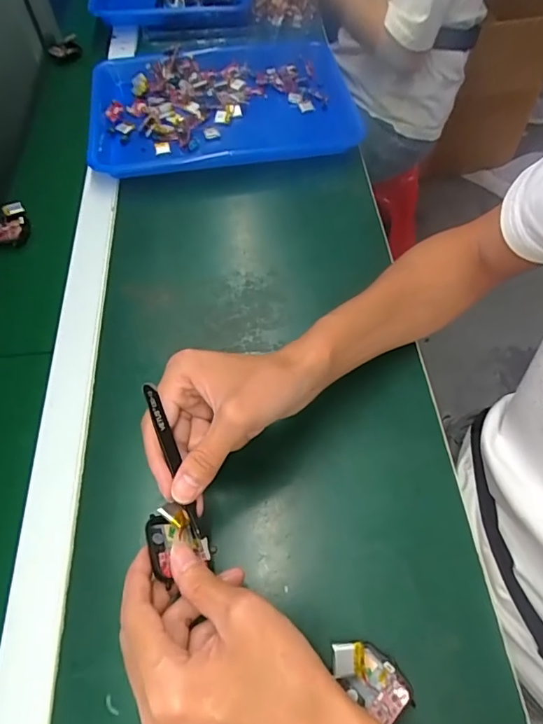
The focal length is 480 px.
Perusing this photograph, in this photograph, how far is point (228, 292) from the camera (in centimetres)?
48.6

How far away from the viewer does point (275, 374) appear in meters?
0.326

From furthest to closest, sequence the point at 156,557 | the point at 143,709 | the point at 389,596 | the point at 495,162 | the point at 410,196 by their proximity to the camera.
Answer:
1. the point at 495,162
2. the point at 410,196
3. the point at 389,596
4. the point at 156,557
5. the point at 143,709

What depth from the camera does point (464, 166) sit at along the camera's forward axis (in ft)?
5.068

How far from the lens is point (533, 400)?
0.400 metres

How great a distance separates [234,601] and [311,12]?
0.891 metres

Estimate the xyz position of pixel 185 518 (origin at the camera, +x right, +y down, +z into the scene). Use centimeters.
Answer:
(-5.6, 10.2, 31.2)

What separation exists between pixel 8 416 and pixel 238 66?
576 millimetres

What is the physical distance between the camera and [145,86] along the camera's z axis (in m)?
0.670

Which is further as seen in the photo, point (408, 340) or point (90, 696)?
point (408, 340)

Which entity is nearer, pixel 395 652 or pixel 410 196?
pixel 395 652

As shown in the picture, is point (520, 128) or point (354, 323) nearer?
point (354, 323)

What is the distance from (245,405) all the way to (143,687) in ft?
0.512

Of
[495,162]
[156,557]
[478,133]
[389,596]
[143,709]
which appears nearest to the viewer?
[143,709]

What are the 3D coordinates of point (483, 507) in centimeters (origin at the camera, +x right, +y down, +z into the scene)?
(21.4, 14.8, 48.3)

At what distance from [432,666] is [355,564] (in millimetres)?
77

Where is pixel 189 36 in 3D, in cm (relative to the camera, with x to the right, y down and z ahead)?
(-12.9, -51.4, 75.3)

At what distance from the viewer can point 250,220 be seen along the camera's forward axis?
0.543m

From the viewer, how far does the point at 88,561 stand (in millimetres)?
352

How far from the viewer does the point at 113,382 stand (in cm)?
42.9

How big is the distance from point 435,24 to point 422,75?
0.395ft

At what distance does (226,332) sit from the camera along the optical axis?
1.500 ft

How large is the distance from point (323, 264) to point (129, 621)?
1.227 feet
